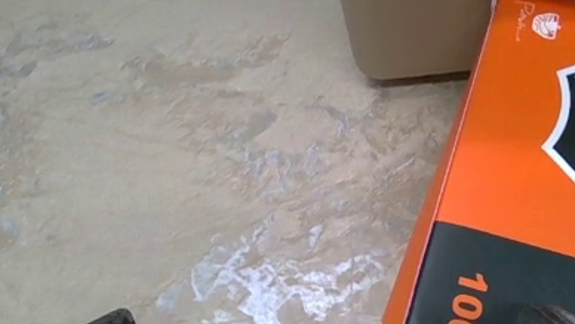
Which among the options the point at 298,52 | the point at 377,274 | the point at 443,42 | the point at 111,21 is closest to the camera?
the point at 377,274

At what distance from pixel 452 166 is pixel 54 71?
0.205 m

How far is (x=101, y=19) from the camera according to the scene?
0.322 metres

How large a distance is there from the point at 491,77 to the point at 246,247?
103 millimetres

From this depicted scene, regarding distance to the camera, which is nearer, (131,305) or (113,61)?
(131,305)

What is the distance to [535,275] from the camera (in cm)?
14.8

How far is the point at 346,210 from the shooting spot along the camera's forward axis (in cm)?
22.9

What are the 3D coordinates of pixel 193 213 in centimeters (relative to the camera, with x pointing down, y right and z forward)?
(2.0, -3.4, 24.3)

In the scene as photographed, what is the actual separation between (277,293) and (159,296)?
0.138 feet

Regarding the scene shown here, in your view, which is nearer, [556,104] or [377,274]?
[556,104]

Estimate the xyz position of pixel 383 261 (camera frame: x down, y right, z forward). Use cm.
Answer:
(3.4, 3.3, 21.4)

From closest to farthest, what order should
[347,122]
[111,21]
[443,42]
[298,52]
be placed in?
[443,42], [347,122], [298,52], [111,21]

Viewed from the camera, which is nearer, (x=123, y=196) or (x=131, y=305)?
(x=131, y=305)

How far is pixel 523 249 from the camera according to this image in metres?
0.152

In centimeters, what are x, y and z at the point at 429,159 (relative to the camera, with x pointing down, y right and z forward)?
(-0.1, 5.3, 23.5)

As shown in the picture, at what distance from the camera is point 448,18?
22.1 centimetres

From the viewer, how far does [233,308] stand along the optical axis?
21.5 cm

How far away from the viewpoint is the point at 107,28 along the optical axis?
0.318 metres

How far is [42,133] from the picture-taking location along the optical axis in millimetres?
284

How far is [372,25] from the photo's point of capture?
0.750 ft

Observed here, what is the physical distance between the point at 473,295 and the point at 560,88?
71mm

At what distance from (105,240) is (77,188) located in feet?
0.098
